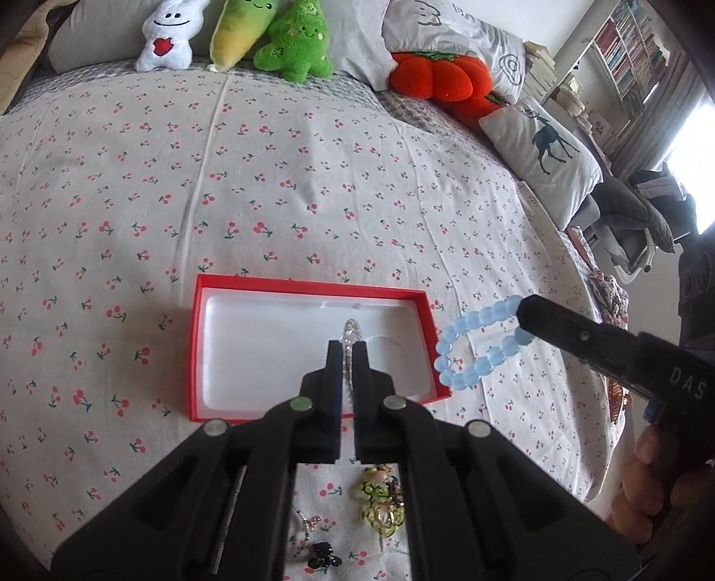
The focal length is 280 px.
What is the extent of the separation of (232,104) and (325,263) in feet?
0.811

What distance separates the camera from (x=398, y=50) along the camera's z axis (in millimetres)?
581

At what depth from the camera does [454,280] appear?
327mm

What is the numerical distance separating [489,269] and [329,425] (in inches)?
15.08

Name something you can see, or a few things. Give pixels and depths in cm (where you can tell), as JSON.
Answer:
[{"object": "red box", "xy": [201, 358], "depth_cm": 14.6}, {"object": "thin silver crystal bracelet", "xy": [351, 329]}, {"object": "pale blue bead bracelet", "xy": [473, 347]}, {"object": "green brooch", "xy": [380, 495], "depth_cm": 17.0}]

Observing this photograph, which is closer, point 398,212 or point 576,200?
point 398,212

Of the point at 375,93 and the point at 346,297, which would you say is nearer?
the point at 346,297

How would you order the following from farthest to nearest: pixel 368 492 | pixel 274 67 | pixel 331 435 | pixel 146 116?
pixel 274 67
pixel 146 116
pixel 368 492
pixel 331 435

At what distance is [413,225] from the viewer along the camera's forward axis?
13.93 inches

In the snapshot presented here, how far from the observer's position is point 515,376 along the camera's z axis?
0.293 metres

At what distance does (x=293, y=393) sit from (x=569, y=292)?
0.528m

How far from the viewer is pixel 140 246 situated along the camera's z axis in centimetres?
18.7

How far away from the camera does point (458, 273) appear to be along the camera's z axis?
0.340 m

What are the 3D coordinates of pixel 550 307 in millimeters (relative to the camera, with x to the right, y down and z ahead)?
(97, 12, 103)

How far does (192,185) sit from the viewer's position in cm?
23.8

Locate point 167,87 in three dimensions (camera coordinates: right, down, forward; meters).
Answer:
(-0.235, -0.257, 0.238)

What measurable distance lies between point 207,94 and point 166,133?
8.3 centimetres

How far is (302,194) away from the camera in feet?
0.943
